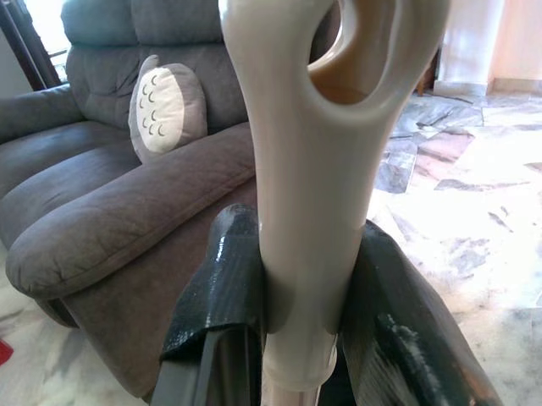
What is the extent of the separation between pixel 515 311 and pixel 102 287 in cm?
99.6

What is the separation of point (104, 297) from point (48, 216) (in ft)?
0.642

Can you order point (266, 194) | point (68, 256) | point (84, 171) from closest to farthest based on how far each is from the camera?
point (266, 194), point (68, 256), point (84, 171)

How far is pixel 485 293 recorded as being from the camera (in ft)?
3.176

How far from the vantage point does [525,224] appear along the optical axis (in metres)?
1.175

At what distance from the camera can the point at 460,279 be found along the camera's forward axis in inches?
40.20

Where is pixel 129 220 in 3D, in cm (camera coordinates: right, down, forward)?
(-24.9, 3.2, 59.8)

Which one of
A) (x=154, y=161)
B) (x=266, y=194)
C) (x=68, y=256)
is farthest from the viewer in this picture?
(x=154, y=161)

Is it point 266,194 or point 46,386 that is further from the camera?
point 46,386

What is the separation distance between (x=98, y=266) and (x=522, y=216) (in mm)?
1340

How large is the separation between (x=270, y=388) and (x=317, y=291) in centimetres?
4.9

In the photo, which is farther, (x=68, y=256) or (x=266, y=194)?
(x=68, y=256)

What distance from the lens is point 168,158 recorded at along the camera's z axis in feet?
2.435

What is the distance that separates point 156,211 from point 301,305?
23.31 inches

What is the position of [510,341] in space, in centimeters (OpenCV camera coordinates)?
(58.5, 34.4, 84.6)

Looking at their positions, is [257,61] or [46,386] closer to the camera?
[257,61]

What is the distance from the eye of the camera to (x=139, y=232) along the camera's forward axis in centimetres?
59.9

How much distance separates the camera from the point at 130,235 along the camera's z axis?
59.0cm

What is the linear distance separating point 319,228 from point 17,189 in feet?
3.939

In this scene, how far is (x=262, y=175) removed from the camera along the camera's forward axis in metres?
0.061

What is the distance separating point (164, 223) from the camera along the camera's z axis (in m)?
0.630

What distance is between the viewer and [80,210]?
2.042ft

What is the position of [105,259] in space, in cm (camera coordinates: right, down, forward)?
(-27.4, 9.4, 56.3)
